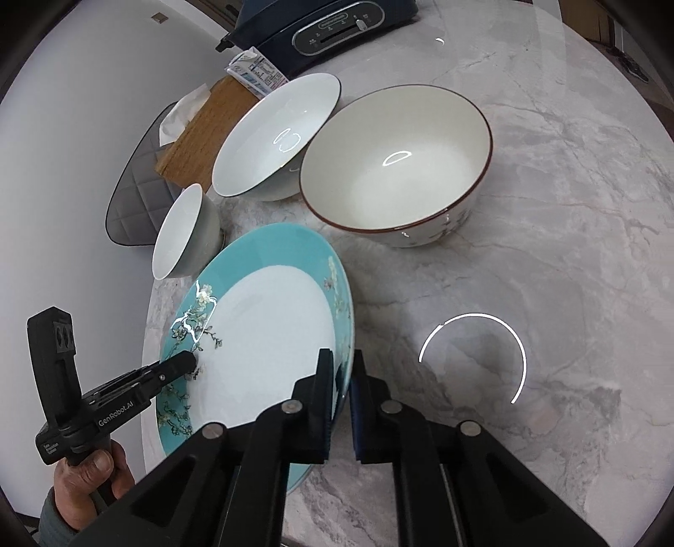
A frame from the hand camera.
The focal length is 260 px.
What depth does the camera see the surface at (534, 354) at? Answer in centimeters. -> About 11.6 cm from the camera.
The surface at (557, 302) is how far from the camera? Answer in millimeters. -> The surface at (557, 302) sits about 114 mm away.
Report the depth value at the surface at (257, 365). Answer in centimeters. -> The depth is 17.0 cm.
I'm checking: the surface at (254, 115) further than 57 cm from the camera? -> No
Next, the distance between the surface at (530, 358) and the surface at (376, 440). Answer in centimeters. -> About 11.3 cm apart.
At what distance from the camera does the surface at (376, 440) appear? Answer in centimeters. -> About 6.7 cm from the camera.
